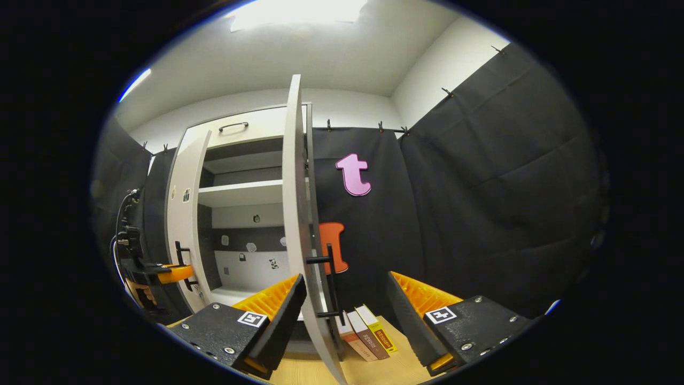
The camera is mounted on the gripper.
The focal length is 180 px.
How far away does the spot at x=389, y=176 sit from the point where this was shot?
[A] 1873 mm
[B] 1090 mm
B
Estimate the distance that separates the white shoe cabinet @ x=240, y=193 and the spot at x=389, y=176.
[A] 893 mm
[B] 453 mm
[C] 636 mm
A
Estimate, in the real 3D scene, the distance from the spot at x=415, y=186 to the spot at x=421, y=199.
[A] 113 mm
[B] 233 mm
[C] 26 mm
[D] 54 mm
A
